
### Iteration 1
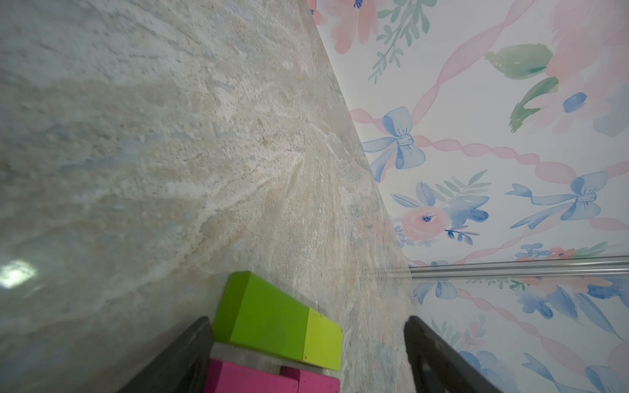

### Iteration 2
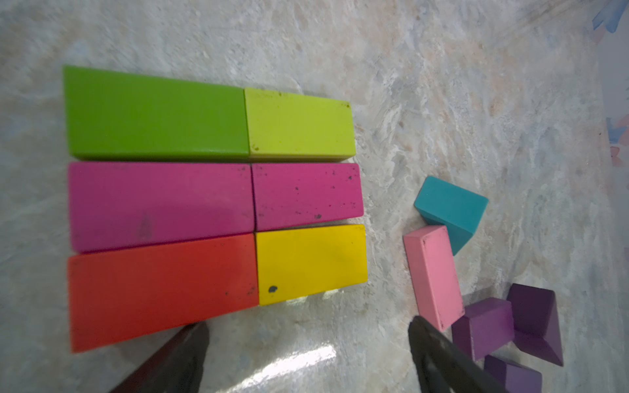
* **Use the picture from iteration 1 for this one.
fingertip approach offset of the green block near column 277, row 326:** 0.6 in.
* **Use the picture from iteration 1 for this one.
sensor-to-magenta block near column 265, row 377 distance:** 4.1 in.
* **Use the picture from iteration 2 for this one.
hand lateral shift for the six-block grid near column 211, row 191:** Left: 1.6 in.
